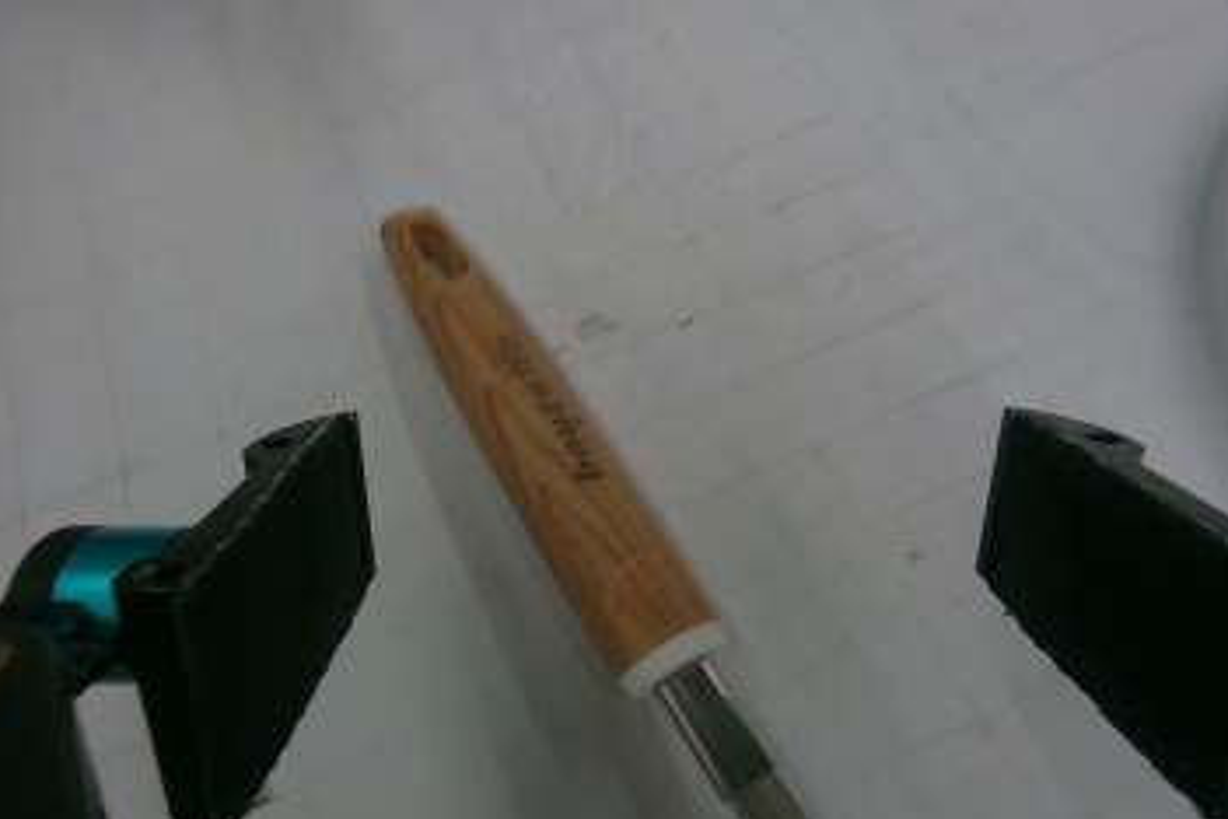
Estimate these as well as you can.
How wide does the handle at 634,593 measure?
Looks like 0.8 inches.
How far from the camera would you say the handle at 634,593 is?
5.0 inches or so.
